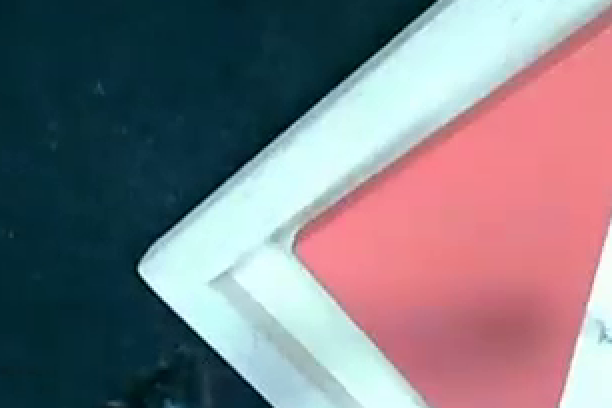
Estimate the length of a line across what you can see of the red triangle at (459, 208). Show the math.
Real size ≈ 4.2 cm
Edge pixels: (366, 182), (603, 248)
Size in the image = √((603 - 366)² + (248 - 182)²) = 246 px
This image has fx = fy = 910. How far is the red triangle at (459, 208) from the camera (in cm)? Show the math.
Distance = focal length × real size / size in the image = 910 × 4.2 / 246 = 15.5 cm
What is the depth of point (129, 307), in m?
0.178
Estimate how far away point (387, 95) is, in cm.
14.7
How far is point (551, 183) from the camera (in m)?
0.149
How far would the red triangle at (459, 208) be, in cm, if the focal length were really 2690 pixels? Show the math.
Distance = focal length × real size / size in the image = 2690 × 4.2 / 246 = 45.9 cm
